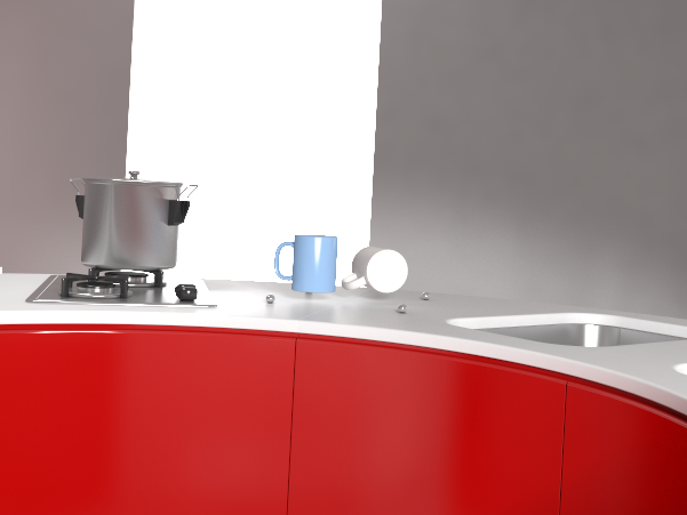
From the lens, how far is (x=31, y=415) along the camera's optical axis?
1554 mm

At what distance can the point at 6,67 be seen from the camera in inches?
228

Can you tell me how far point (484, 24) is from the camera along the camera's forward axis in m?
5.13

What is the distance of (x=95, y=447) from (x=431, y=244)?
3779 millimetres

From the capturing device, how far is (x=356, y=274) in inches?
75.4

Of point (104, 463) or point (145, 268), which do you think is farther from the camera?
point (145, 268)

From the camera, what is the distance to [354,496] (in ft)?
5.12

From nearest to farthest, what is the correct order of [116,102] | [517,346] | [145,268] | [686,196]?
[517,346], [145,268], [686,196], [116,102]

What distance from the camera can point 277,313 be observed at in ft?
5.41

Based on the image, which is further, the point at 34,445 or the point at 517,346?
the point at 34,445

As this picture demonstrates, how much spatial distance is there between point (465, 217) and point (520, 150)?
445 millimetres

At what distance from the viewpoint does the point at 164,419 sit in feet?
5.26

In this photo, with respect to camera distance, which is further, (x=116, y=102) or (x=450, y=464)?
(x=116, y=102)

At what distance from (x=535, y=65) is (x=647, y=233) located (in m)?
1.02

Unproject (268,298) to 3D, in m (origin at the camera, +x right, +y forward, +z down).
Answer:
(-0.13, 1.79, 0.07)

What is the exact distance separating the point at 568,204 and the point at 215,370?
3.75 meters

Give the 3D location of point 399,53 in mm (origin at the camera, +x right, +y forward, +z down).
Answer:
(293, 5247, -1071)

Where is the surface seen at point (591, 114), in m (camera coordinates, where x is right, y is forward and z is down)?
(1.25, 5.02, -0.72)

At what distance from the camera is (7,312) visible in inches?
60.1

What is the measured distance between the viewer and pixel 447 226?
206 inches

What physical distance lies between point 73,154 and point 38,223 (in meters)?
0.44

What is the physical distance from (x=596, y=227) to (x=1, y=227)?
130 inches

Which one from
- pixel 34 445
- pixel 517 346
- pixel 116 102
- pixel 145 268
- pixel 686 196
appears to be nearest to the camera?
pixel 517 346
